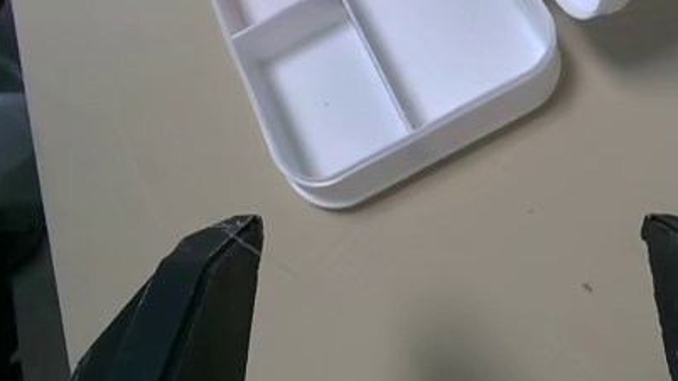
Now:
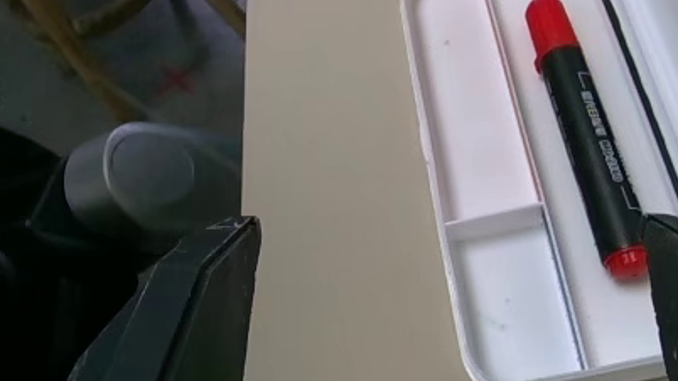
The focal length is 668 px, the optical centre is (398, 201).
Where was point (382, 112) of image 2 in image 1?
out of view
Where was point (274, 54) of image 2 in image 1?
out of view
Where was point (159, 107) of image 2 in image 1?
hidden
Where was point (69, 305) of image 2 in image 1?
out of view
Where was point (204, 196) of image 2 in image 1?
hidden
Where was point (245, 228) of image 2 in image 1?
on the gripper
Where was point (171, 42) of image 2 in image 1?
hidden
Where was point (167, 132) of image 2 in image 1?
out of view
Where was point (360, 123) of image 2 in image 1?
out of view
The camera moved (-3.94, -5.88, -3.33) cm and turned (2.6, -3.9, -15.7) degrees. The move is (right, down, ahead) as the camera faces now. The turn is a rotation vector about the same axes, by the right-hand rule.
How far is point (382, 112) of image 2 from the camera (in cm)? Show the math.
In image 1: out of view, so can't triangulate
Estimated depth ≈ 28.4 cm
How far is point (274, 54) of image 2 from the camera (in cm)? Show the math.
In image 1: out of view, so can't triangulate
Estimated depth ≈ 31.3 cm
